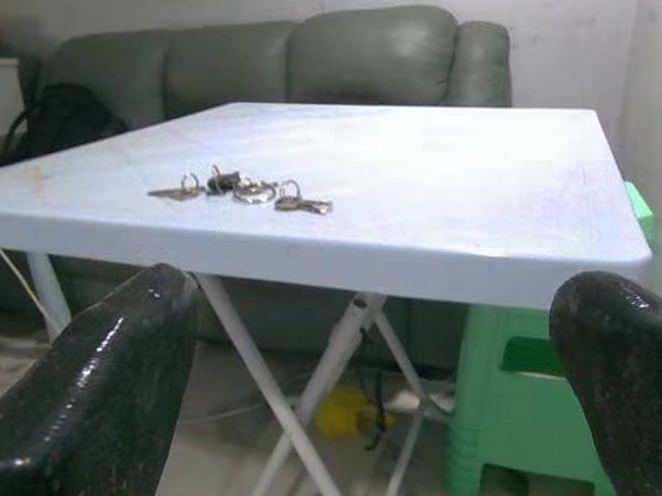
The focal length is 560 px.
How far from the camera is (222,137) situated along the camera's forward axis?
86.4 centimetres

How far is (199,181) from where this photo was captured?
611mm

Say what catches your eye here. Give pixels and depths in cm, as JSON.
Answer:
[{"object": "keys", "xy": [239, 189], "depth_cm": 56.5}]

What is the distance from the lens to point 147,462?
0.075 meters

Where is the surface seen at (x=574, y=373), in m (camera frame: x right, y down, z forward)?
(0.041, 0.021, 0.094)

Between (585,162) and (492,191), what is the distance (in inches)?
6.27

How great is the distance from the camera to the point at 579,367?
9.1cm

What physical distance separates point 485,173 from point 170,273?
1.758 ft

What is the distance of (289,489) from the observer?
110.2 cm

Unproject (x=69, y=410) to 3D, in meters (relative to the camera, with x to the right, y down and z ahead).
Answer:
(-0.028, 0.018, 0.060)

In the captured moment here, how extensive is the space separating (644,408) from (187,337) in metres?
0.069

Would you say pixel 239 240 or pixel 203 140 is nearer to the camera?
pixel 239 240

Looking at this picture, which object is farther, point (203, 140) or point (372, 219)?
point (203, 140)

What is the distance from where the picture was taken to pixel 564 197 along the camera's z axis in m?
0.503

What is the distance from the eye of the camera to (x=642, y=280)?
35.9 centimetres

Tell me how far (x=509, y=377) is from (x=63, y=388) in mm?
951

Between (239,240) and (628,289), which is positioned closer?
(628,289)

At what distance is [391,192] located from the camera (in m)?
0.535
